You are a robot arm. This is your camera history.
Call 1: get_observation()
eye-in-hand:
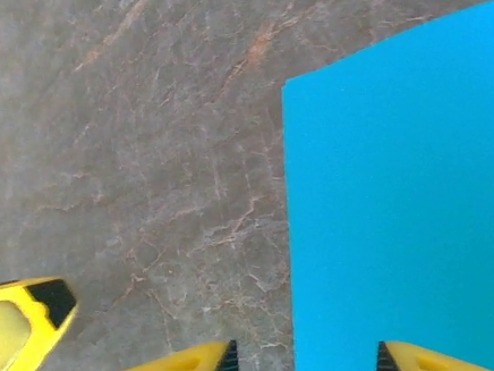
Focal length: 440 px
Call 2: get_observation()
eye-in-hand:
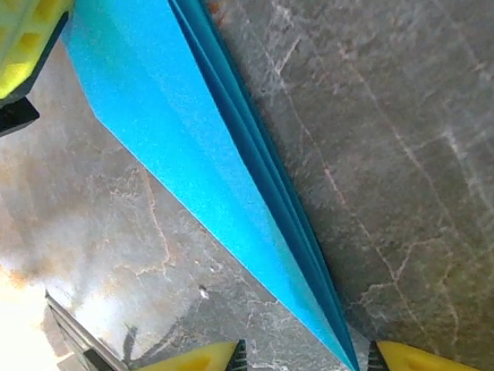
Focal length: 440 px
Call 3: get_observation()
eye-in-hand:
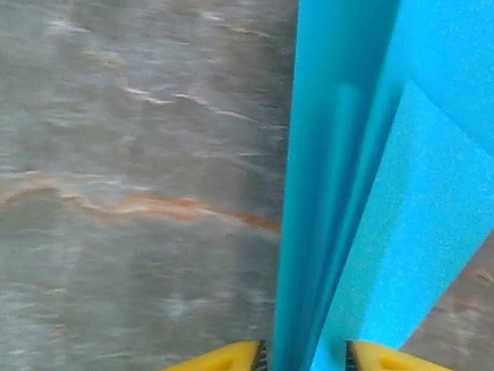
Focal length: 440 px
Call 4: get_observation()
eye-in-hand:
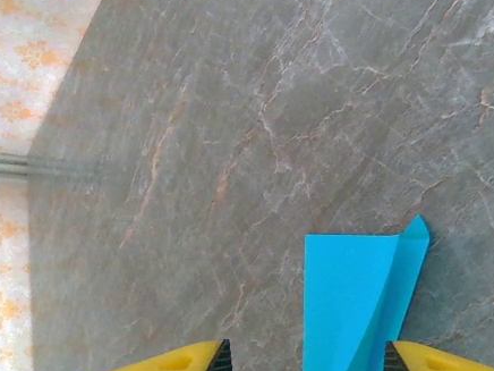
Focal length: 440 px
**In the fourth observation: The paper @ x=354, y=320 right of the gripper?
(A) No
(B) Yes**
B

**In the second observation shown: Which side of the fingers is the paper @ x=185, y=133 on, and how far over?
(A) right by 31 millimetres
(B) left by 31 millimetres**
B

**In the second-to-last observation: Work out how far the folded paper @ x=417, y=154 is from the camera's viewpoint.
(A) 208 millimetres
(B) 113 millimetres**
B

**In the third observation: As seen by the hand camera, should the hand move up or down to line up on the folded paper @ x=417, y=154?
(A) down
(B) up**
B

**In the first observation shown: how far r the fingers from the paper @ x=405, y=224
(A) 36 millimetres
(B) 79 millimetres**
B

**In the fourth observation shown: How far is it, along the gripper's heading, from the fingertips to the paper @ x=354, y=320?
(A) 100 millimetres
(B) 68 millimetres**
A

